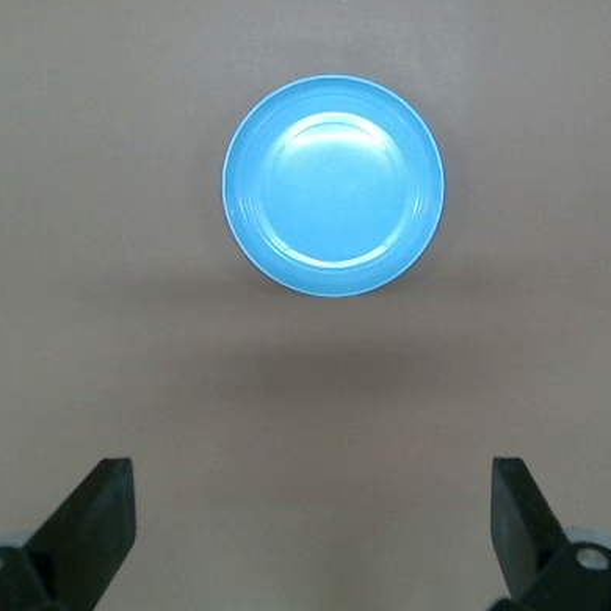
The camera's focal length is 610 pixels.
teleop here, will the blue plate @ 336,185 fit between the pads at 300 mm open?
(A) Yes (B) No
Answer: (A)
